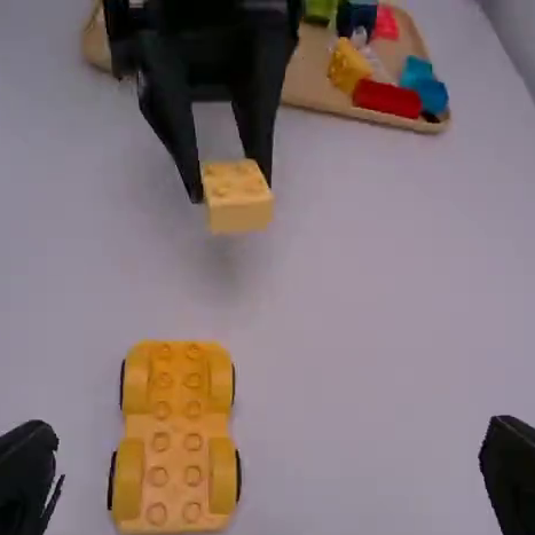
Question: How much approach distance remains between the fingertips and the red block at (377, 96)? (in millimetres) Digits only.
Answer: 416

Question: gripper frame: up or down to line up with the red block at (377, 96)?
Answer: up

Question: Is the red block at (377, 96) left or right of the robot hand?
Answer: right

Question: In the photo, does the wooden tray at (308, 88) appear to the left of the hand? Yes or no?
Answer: No

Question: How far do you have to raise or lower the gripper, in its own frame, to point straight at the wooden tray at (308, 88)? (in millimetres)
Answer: 49 up

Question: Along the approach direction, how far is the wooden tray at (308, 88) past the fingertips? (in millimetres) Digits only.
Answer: 432

